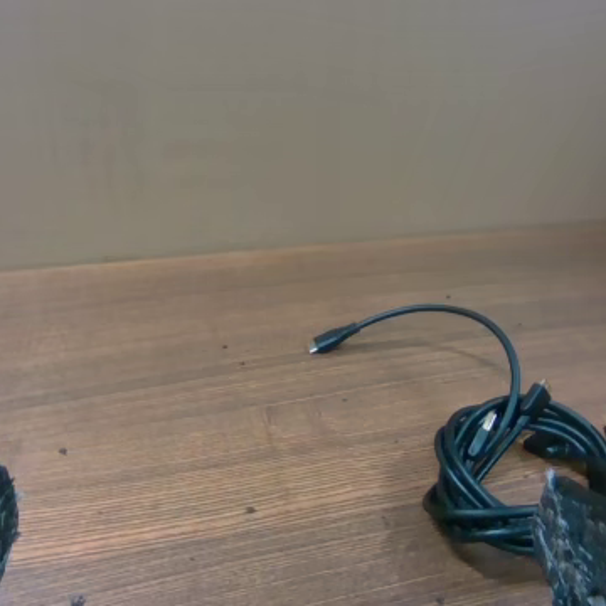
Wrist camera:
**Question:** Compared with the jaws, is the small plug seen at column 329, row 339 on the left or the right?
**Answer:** right

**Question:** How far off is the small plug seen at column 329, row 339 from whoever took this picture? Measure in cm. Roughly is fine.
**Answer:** 45

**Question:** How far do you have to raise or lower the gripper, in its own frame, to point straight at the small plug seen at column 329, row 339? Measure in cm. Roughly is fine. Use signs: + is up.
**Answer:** -15

